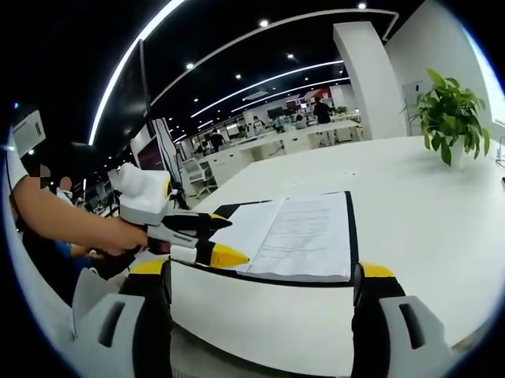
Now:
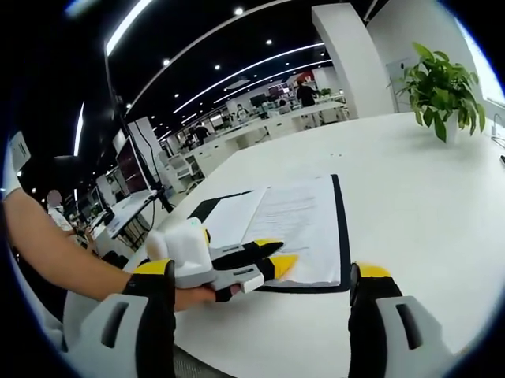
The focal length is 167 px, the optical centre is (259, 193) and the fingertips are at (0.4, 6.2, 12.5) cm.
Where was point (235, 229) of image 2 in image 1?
[257, 231]
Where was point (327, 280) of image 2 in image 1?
[342, 274]
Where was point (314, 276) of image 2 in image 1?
[329, 271]
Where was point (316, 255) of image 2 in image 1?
[330, 255]
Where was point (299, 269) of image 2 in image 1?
[316, 265]
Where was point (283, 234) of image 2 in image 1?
[301, 237]
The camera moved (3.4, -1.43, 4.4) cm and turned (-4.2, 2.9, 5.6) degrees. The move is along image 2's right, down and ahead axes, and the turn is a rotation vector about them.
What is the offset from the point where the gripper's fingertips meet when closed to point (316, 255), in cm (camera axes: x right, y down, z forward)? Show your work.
Match in image 1: (330, 255)
Lens distortion: too large to triangulate
Depth ≈ 22.3 cm
Right of the camera ≈ 8.3 cm
Down from the camera ≈ 9.1 cm
Offset = (right, down, depth) − fingertips = (8.3, 9.1, 22.3) − (0.4, 6.2, 12.5) = (7.9, 2.9, 9.8) cm
Between the fingers? no
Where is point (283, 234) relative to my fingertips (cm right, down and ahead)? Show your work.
Match in image 1: (301, 237)
Lens distortion: too large to triangulate
Depth ≈ 29.1 cm
Right of the camera ≈ 4.4 cm
Down from the camera ≈ 7.4 cm
Offset = (right, down, depth) − fingertips = (4.4, 7.4, 29.1) − (0.4, 6.2, 12.5) = (4.0, 1.2, 16.6) cm
Between the fingers? no
